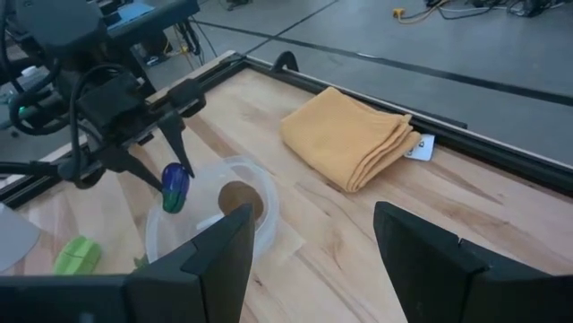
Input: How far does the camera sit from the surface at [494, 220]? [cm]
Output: 30.8 centimetres.
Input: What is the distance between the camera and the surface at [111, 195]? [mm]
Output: 544 millimetres.
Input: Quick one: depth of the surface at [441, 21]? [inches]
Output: 100.8 inches.
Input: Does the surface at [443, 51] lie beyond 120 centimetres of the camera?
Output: Yep.
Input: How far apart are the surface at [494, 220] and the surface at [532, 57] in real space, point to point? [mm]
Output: 2209 millimetres.
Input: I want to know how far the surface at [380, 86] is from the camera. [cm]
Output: 212.7 centimetres.
